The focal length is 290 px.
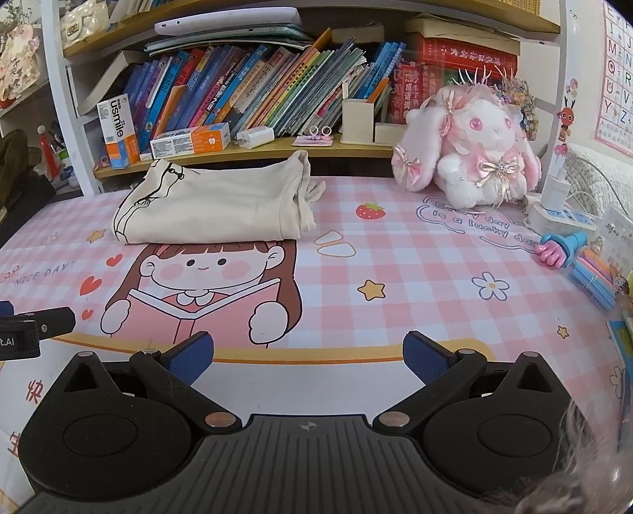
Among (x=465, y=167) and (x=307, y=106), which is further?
(x=307, y=106)

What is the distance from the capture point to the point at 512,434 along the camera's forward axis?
4.2 cm

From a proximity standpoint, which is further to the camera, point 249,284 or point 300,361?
point 249,284

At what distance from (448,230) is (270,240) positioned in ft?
0.71

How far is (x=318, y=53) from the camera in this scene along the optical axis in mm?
413

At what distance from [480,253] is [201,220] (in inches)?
12.55

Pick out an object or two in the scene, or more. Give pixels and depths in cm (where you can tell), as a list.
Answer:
- power strip (558, 216)
- pink plush rabbit (471, 154): 33.1 cm

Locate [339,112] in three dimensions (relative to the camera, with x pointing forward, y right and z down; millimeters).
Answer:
(475, 60, -267)

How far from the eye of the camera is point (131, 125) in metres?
0.47

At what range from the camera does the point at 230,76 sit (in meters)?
0.43

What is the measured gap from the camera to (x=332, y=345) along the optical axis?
0.22 metres

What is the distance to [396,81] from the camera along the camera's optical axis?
0.41 meters

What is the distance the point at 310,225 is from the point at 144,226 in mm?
199

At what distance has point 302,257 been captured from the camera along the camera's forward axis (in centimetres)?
30.8

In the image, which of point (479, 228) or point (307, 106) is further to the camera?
point (307, 106)

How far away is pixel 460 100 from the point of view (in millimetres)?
322

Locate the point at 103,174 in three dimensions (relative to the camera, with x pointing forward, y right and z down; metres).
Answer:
(0.499, -0.428, -0.188)

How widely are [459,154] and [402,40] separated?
0.949ft
